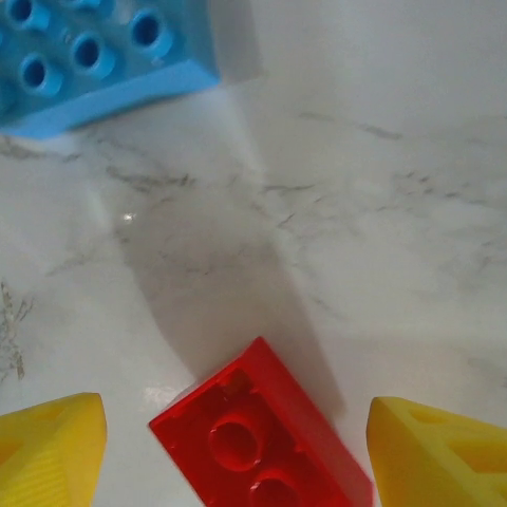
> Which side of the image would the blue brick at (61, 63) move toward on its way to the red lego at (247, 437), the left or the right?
right
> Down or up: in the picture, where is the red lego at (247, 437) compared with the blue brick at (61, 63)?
down
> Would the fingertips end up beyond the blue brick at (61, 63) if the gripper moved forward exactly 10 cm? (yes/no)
yes
